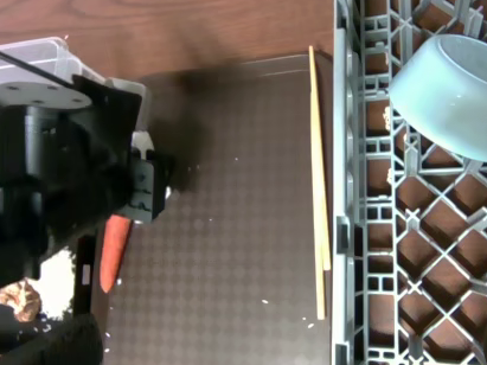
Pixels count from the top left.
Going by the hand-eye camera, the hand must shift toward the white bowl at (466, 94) up.
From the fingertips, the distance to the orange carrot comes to 41.4 centimeters.
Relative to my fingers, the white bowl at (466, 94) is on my right.
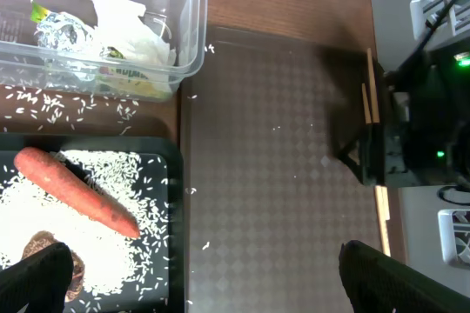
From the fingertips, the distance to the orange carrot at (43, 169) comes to 21.6 centimeters.
